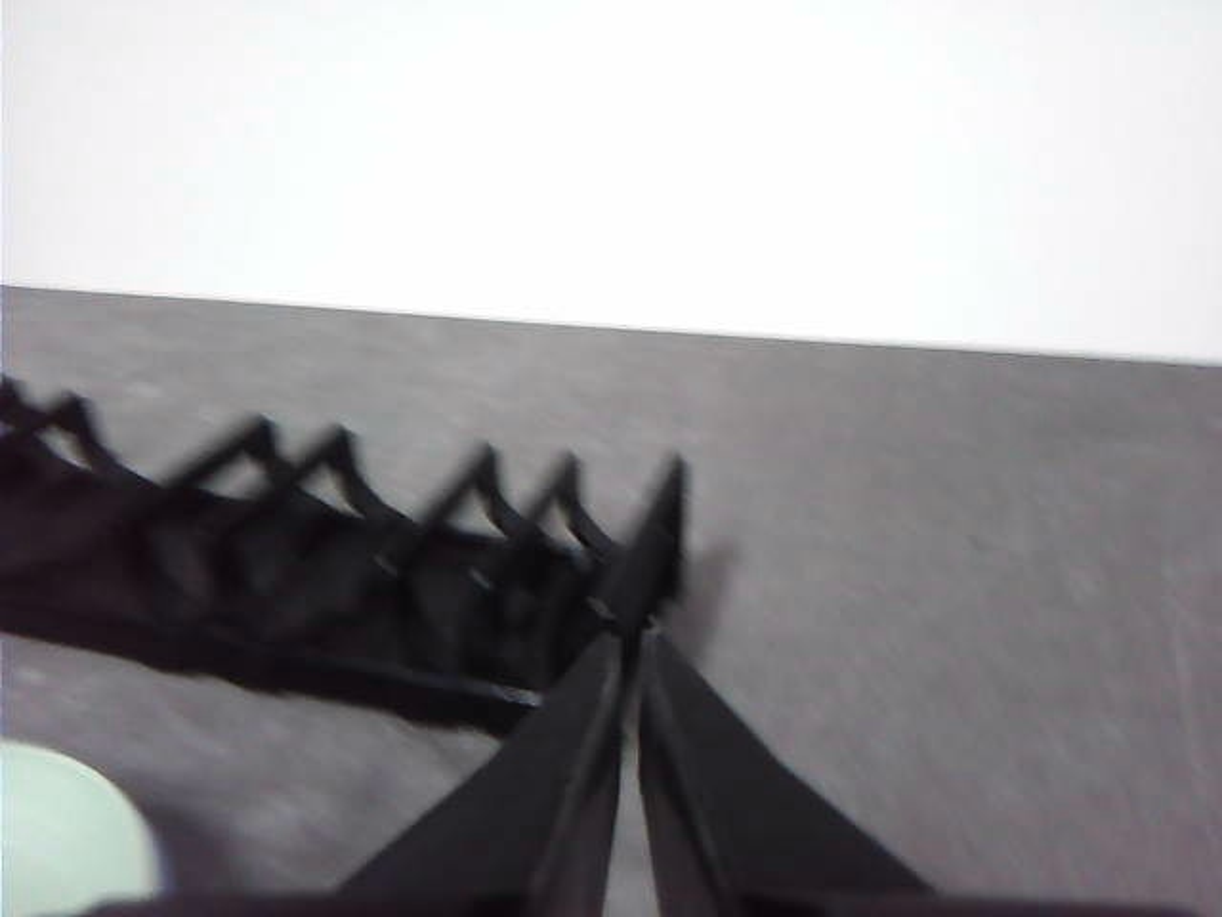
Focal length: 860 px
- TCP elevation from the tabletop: 18.2 cm
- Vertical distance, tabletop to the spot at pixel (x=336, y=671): 1.6 cm
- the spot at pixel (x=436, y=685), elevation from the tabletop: 2.1 cm
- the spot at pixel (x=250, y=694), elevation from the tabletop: 0.0 cm
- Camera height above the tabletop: 26.8 cm
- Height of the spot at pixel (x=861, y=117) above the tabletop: 17.4 cm
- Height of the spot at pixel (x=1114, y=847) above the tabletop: 0.0 cm
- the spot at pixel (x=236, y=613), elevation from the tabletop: 3.4 cm
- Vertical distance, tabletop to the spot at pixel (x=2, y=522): 3.2 cm
